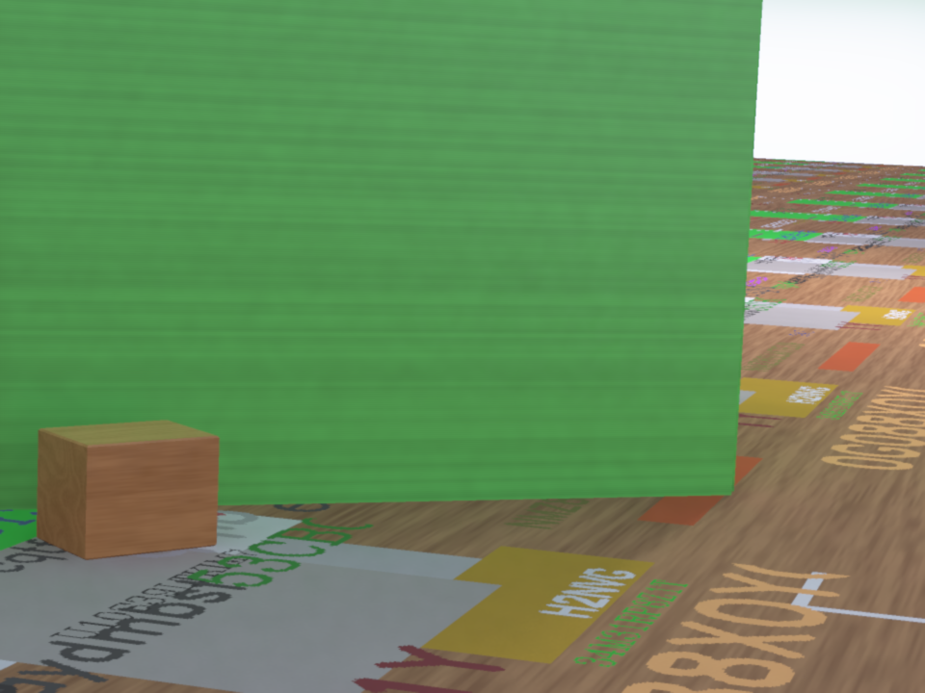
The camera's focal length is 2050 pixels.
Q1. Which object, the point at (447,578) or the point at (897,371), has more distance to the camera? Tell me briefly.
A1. The point at (897,371) is further.

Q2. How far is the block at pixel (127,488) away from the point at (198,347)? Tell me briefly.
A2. I'd say 7.1 centimetres.

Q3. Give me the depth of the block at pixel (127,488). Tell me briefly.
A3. 51.0 centimetres.

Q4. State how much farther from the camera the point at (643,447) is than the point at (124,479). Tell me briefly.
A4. About 10.7 centimetres.

